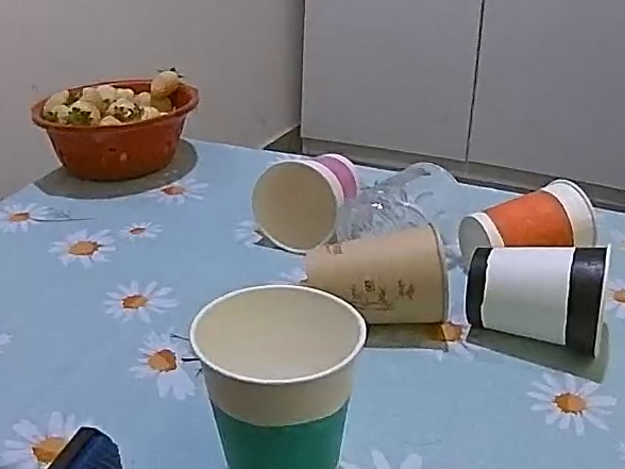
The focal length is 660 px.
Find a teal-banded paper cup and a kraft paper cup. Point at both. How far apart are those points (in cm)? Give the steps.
Teal-banded paper cup: at (276, 348), depth: about 30.6 cm
Kraft paper cup: at (388, 275), depth: about 41.1 cm
Gap in the image plane: about 6.3 cm
Depth gap = 41.1 - 30.6 = 10.5 cm
Straight-line distance = sqrt(gap in the image plane^2 + depth gap^2) = sqrt(6.3^2 + 10.5^2) = 12.2 cm
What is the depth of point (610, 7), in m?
1.530
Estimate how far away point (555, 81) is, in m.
1.661
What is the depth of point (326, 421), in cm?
27.2
